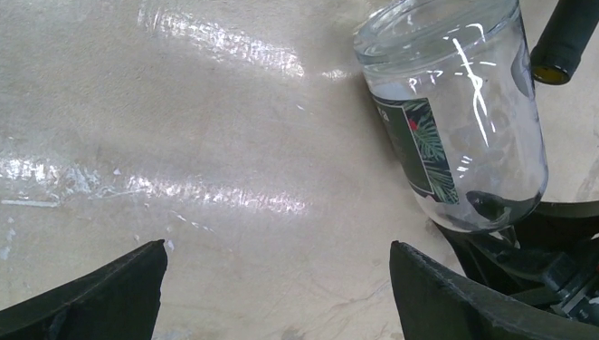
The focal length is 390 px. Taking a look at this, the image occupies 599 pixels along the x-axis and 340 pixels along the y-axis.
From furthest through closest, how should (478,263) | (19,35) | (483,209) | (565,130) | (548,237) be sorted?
1. (565,130)
2. (478,263)
3. (548,237)
4. (483,209)
5. (19,35)

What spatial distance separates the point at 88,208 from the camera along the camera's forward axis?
22.7 centimetres

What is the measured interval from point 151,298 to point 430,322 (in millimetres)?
90

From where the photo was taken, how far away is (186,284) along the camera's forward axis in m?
0.267

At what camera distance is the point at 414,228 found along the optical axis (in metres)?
0.342

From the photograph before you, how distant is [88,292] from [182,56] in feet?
0.538

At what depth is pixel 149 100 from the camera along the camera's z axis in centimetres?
22.4

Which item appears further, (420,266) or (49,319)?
(420,266)

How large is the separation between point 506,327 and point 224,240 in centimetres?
22.1

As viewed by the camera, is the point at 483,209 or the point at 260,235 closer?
the point at 483,209

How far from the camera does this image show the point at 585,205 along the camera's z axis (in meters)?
0.261

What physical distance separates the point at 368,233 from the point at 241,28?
187 millimetres

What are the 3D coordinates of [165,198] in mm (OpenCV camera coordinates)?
(-85, 18, 244)

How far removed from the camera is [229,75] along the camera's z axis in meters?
0.239

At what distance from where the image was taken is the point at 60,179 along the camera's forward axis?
0.216 meters

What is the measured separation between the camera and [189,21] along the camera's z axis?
0.728ft

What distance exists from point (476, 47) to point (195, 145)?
0.166 metres

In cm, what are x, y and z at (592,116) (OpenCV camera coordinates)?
(30.4, -5.5, 40.3)

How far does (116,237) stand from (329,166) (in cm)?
15.1

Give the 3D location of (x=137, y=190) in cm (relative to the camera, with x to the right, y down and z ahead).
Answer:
(-9.9, 1.3, 23.5)

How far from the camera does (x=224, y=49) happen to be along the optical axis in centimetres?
23.4

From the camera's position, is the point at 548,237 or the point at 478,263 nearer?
the point at 548,237

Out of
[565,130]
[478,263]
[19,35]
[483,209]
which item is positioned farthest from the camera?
[565,130]
